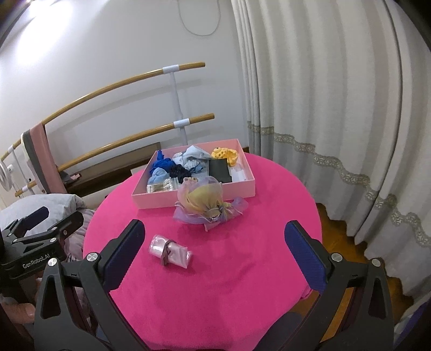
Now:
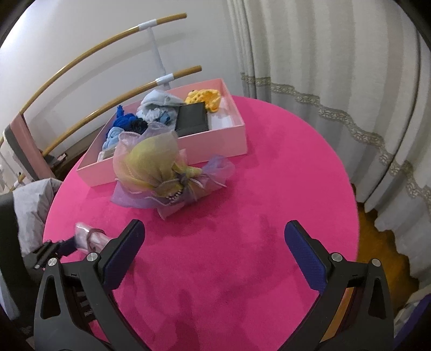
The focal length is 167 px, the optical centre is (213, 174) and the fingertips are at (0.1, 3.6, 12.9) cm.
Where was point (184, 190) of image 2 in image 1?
[221, 214]
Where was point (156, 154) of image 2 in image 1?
[209, 194]
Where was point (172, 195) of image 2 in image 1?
[214, 217]
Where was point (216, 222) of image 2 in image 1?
[238, 234]
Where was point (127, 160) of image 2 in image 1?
[190, 195]
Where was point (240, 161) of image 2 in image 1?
[251, 200]
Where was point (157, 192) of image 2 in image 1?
[205, 214]
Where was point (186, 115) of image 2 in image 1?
[215, 168]
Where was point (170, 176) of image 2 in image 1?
[214, 206]
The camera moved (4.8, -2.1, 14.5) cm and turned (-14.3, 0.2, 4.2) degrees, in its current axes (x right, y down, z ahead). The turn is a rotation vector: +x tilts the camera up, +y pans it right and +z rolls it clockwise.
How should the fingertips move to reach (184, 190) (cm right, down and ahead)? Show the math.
Match in image 1: (221, 214)
Lens distortion: small
Corrected for the turn = (221, 214) rotated by (14.3, -0.2, -4.2) degrees = (222, 171)
Shift in x = 222 − 184 = 38 px
Pixels from centre = 222 − 213 = 9 px
Depth = (focal length × move right − pixels from centre × move ahead) / shift = (167 × 4.8 − 9 × 14.5) / 38 = (801.6 − 130.5) / 38 = 671.1 / 38 = 17.7 cm
Right of the camera = (x − centre x) × depth / focal length = (184 − 213) × 17.7 / 167 = -3.1 cm
Down from the camera = (y − centre y) × depth / focal length = (190 − 174) × 17.7 / 167 = 1.7 cm
Offset = (right, down, depth) − fingertips = (-3.1, 1.7, 17.7) − (0.1, 3.6, 12.9) = (-3.2, -1.9, 4.8) cm
Between the fingers? no
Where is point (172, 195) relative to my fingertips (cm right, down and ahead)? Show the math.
Match in image 1: (214, 217)
Lens distortion: small
Corrected for the turn = (214, 217) rotated by (14.3, -0.2, -4.2) degrees = (215, 174)
Shift in x = 215 − 172 = 43 px
Pixels from centre = 215 − 213 = 2 px
Depth = (focal length × move right − pixels from centre × move ahead) / shift = (167 × 4.8 − 2 × 14.5) / 43 = (801.6 − 29) / 43 = 772.6 / 43 = 18.0 cm
Right of the camera ≈ -4.6 cm
Down from the camera ≈ 2.3 cm
Offset = (right, down, depth) − fingertips = (-4.6, 2.3, 18.0) − (0.1, 3.6, 12.9) = (-4.7, -1.3, 5.1) cm
Between the fingers? no
